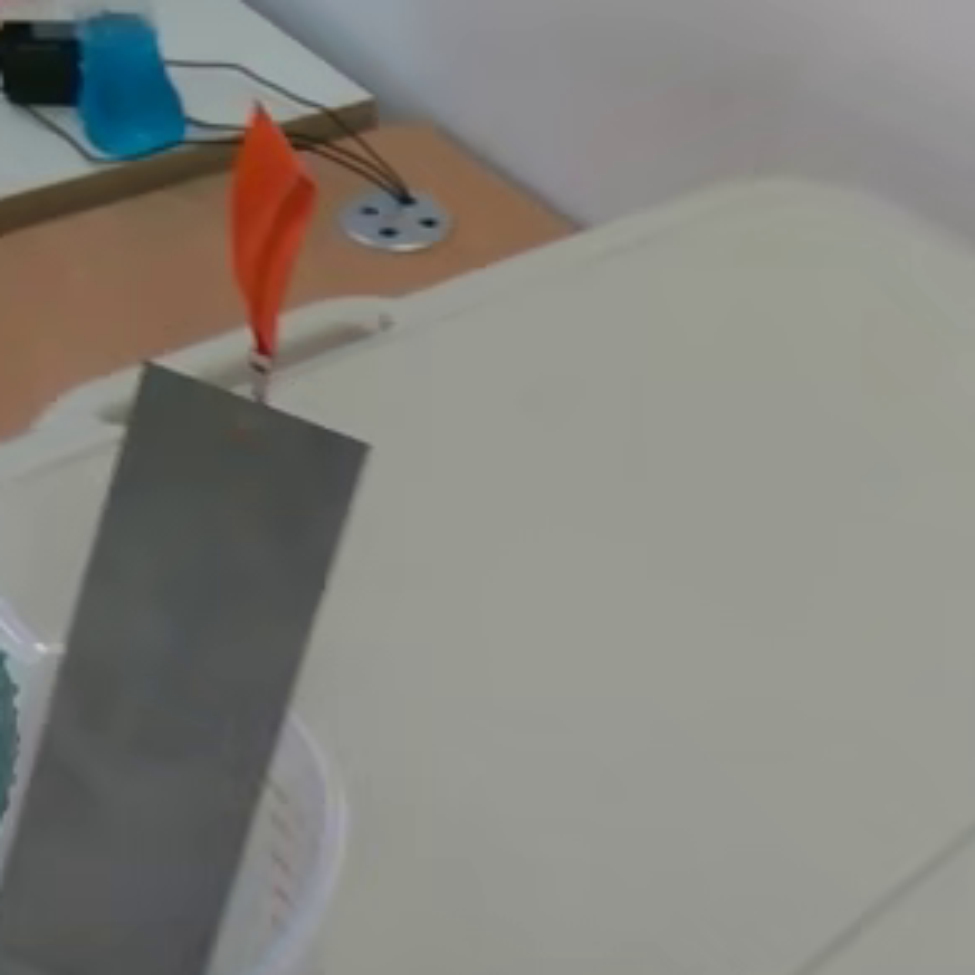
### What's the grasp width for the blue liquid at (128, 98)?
0.06 metres wide.

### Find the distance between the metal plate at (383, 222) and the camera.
Maybe 0.90 metres.

